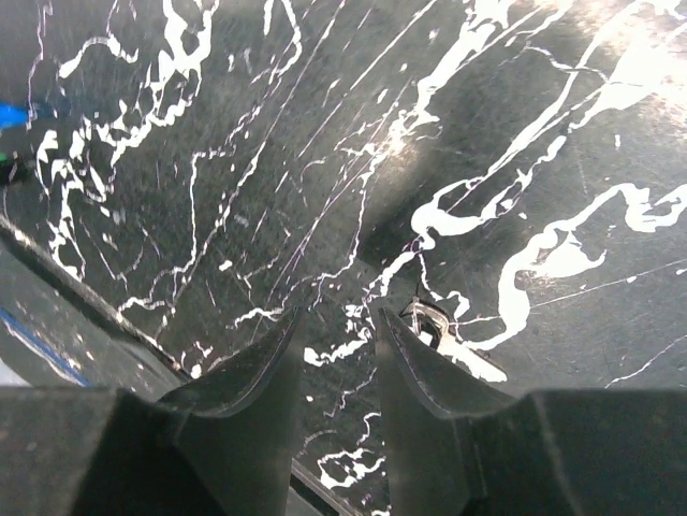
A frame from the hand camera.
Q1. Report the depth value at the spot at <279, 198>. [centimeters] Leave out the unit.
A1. 18.7

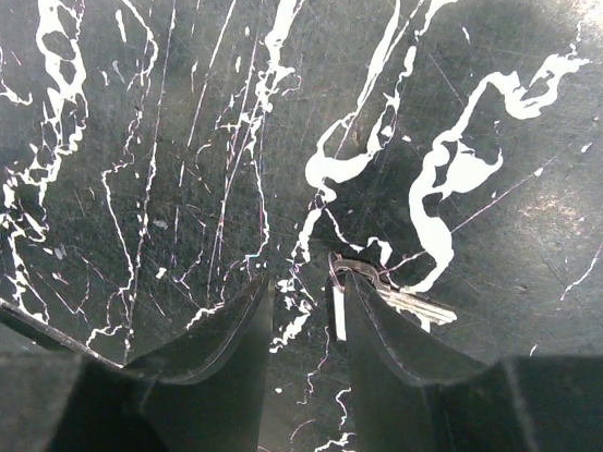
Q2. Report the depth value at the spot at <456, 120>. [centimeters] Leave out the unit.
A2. 13.9

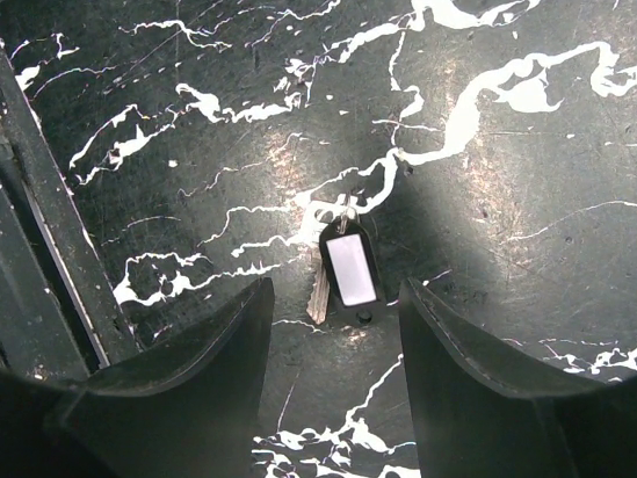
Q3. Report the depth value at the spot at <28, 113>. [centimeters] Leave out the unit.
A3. 21.3

